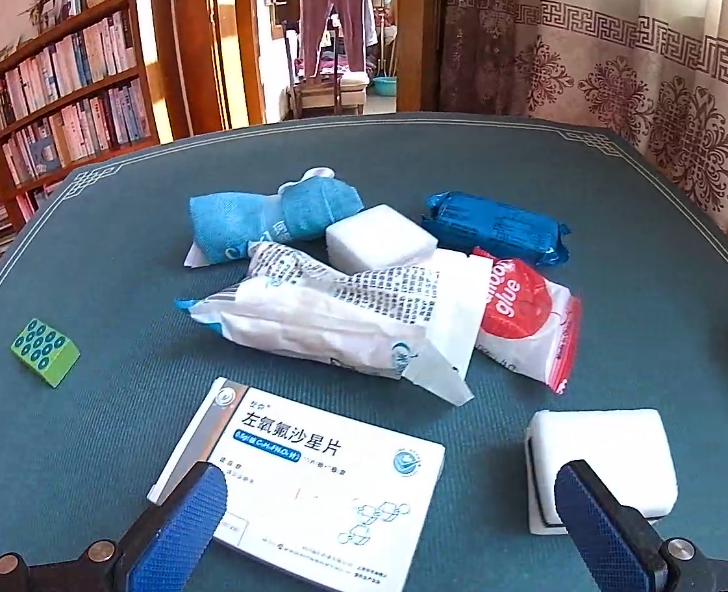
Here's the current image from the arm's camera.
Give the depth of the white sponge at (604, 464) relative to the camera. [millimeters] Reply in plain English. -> Looking through the camera, the white sponge at (604, 464) is about 118 millimeters away.
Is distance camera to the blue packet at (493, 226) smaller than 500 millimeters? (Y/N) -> Y
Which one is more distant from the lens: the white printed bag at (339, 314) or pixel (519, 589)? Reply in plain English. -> Checking the white printed bag at (339, 314) against pixel (519, 589), the farther from the camera turns out to be the white printed bag at (339, 314).
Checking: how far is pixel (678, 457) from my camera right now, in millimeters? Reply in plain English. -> Pixel (678, 457) lies at roughly 139 millimeters from the camera.
